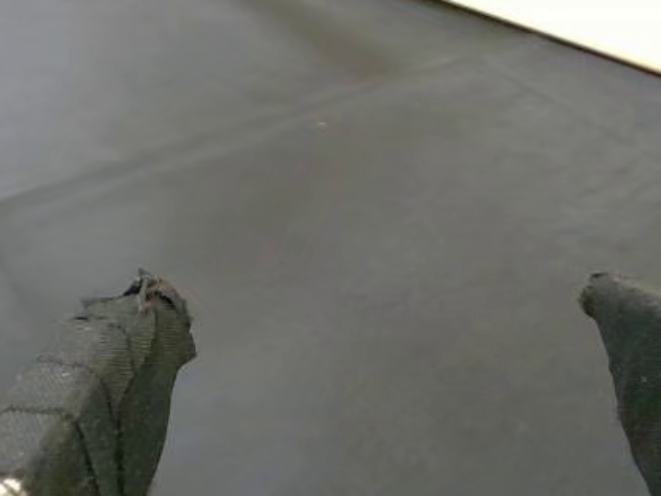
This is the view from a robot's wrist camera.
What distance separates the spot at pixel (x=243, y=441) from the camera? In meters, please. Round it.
0.15 meters

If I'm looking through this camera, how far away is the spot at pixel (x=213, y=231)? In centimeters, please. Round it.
21 centimeters

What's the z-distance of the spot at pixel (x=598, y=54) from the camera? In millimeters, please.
349 millimeters

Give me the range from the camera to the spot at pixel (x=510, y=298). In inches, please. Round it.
8 inches

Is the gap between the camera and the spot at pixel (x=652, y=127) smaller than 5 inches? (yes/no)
No

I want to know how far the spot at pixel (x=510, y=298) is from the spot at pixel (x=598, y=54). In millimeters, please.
209 millimeters

